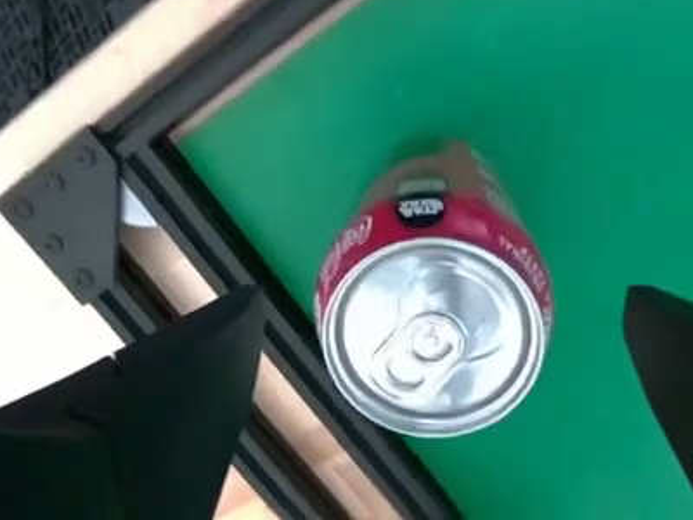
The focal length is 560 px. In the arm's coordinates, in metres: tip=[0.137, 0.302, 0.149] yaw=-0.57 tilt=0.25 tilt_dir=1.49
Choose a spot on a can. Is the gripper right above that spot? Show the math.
Can: at (432, 286)
Where the gripper would land: (446, 293)
Error right in the picture ≈ -0.003 m
Error up in the picture ≈ 0.001 m
Picture right, in the arm's axes = (cos(yaw), sin(yaw)) = (cos(-0.57), sin(-0.57)) = (0.842, -0.540)
Picture up, in the arm's axes = (-sin(yaw), cos(yaw)) = (0.540, 0.842)
Move = error right × picture right + error up × picture up = -0.003 × (0.842, -0.540) + 0.001 × (0.540, 0.842) = (-0.002, 0.002) m
Target = tip + move = (0.137, 0.302) + (-0.002, 0.002) = (0.135, 0.304) m
Distance to move = √((-0.002)² + 0.002²) = 0.003 m
Lined up (within 0.02 m)? 0.003 < 0.02, so yes
